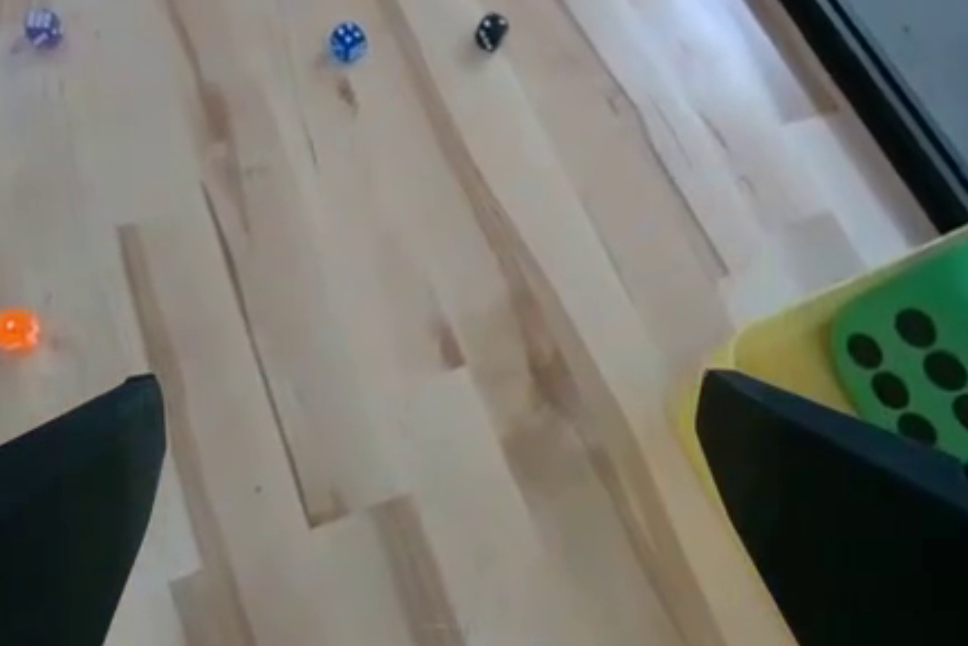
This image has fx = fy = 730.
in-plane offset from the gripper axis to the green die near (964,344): Right 0.213 metres, down 0.060 metres
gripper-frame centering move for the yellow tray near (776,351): Right 0.174 metres, down 0.089 metres
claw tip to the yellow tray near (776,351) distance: 0.290 metres
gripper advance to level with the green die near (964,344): 0.158 metres
